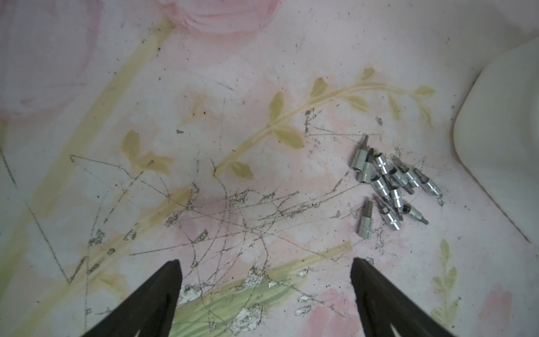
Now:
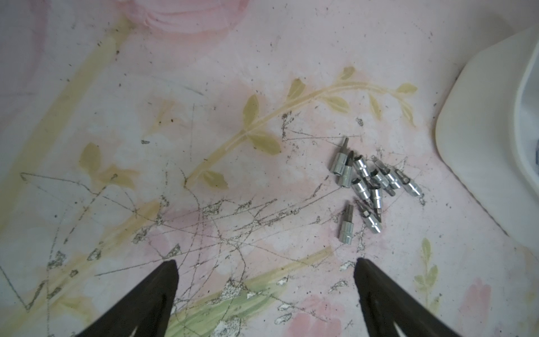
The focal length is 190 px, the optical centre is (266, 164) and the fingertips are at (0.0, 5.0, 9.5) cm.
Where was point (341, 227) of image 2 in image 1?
[360, 223]
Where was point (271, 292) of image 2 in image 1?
[292, 283]
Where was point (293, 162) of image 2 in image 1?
[315, 156]
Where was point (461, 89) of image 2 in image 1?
[480, 93]
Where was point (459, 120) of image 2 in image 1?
[478, 121]
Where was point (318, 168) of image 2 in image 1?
[339, 164]
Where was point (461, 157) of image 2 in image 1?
[480, 159]
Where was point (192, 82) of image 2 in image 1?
[224, 78]
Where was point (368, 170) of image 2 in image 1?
[387, 168]
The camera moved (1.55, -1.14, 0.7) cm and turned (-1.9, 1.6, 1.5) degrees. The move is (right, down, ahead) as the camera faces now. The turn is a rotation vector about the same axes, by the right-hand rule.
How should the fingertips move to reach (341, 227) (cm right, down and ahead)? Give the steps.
Match in image 1: (360, 223)
Lens distortion: small
With the camera's turn undone = (360, 223) rotated by (1.9, -1.6, -1.5) degrees = (354, 213)
Shift in y = 213 − 227 = -14 px
Pixels from centre = 213 − 164 = 49 px
Depth = (focal length × move down − pixels from centre × move ahead) ÷ shift = (190 × (-1.14) − 49 × 0.7) ÷ (-14) = (-216.6 − 34.3) ÷ (-14) = -250.9 ÷ (-14) = 17.9 cm
Right of the camera ≈ 7.1 cm
Down from the camera ≈ 5.6 cm
From the fingertips = (right, down, depth) − fingertips = (7.1, 5.6, 17.9) − (0.0, 5.0, 9.5) = (7.1, 0.6, 8.4) cm
Between the fingers? no
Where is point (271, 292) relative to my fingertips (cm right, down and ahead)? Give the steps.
Match in image 1: (292, 283)
Lens distortion: small
With the camera's turn undone = (292, 283) rotated by (1.9, -1.6, -1.5) degrees = (289, 273)
Shift in y = 273 − 292 = -19 px
Pixels from centre = 273 − 164 = 109 px
Depth = (focal length × move down − pixels from centre × move ahead) ÷ shift = (190 × (-1.14) − 109 × 0.7) ÷ (-19) = (-216.6 − 76.3) ÷ (-19) = -292.9 ÷ (-19) = 15.4 cm
Right of the camera ≈ 0.5 cm
Down from the camera ≈ 9.8 cm
From the fingertips = (right, down, depth) − fingertips = (0.5, 9.8, 15.4) − (0.0, 5.0, 9.5) = (0.5, 4.8, 5.9) cm
Between the fingers? no
